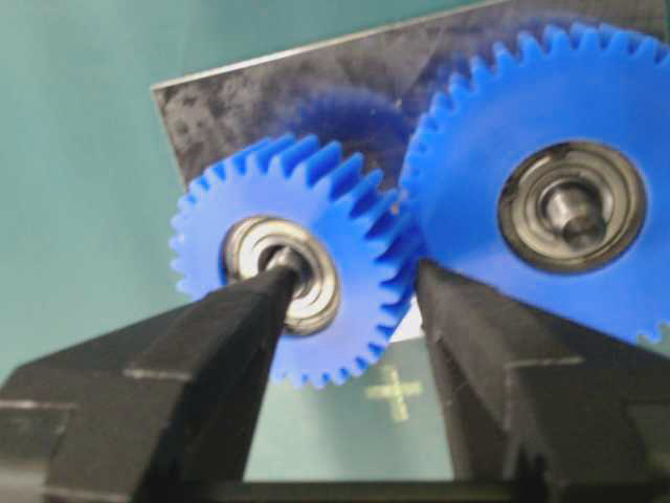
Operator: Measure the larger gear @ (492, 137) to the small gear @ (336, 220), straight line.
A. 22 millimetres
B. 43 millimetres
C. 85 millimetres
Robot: B
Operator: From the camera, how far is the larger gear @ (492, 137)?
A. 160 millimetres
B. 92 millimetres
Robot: A
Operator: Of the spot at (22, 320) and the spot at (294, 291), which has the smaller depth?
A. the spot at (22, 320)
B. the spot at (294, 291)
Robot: B
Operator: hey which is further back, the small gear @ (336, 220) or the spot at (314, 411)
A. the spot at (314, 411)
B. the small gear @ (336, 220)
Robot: A
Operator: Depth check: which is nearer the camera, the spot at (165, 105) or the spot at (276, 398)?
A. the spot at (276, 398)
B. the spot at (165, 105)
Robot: B
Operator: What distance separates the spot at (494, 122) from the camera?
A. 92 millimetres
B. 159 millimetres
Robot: B
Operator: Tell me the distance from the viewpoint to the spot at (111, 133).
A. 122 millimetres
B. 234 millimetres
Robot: B
